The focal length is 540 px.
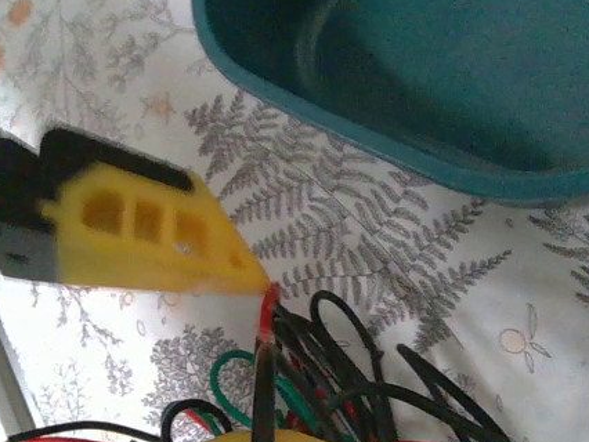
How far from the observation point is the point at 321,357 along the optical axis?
0.19 metres

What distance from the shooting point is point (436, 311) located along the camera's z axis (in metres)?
0.20

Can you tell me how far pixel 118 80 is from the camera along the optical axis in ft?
0.94

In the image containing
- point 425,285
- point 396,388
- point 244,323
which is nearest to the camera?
point 396,388

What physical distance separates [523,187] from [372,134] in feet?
0.13

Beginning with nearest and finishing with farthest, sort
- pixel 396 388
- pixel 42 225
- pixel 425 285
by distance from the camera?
1. pixel 42 225
2. pixel 396 388
3. pixel 425 285

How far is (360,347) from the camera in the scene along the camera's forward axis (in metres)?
0.20

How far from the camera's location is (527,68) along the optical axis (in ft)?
0.65

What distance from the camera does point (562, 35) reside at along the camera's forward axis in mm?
196

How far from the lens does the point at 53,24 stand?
0.32m

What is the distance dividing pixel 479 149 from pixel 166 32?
16.9cm

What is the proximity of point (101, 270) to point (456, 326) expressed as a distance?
12.6 centimetres

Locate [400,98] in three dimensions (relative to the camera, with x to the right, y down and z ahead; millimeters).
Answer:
(41, -47, 216)

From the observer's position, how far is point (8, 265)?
0.12 m

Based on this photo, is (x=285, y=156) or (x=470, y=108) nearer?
(x=470, y=108)

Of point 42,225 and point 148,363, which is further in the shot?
point 148,363

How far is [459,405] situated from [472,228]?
0.06m

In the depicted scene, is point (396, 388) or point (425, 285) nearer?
point (396, 388)

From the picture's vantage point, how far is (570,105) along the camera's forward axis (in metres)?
0.19

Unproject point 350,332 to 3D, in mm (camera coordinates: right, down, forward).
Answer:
(21, 43, 208)

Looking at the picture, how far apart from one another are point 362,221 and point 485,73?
0.228 ft

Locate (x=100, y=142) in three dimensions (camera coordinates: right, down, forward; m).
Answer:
(-0.045, -0.018, 0.123)

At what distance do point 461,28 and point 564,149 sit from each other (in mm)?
61
